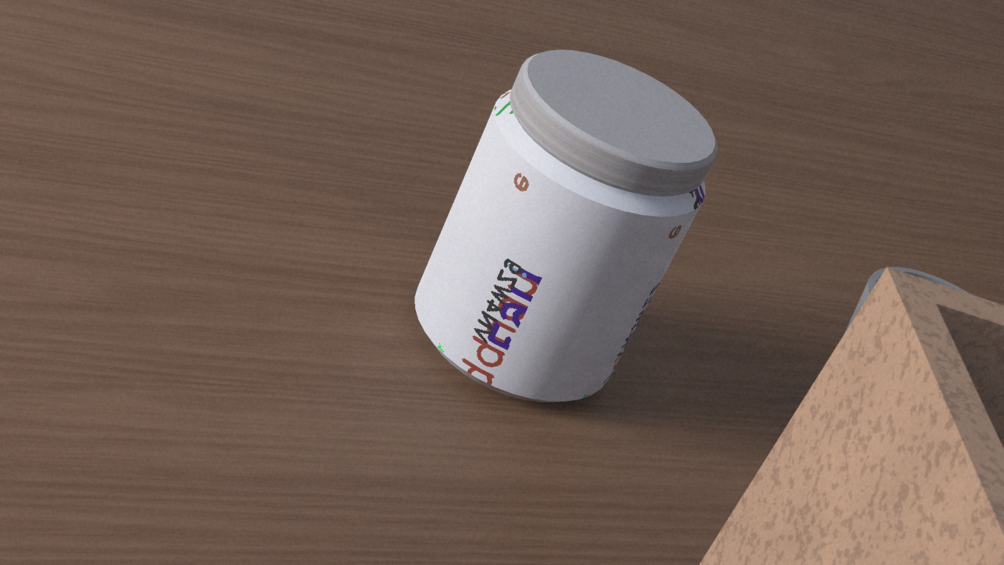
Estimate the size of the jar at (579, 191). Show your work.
True size: about 13.7 cm
Edge pixels: (483, 384), (640, 71)
Size in the image = sqrt((640 - 483)^2 + (384 - 71)^2) = 350 px
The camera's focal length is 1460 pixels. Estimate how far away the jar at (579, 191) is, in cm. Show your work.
Depth = focal length * true size / size in the image = 1460 * 13.7 / 350 = 57.1 cm
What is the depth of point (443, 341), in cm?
57.1
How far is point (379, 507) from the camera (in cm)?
49.7
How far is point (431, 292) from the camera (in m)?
0.577
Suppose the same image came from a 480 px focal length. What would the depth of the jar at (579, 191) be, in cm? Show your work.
Depth = focal length * true size / size in the image = 480 * 13.7 / 350 = 18.8 cm
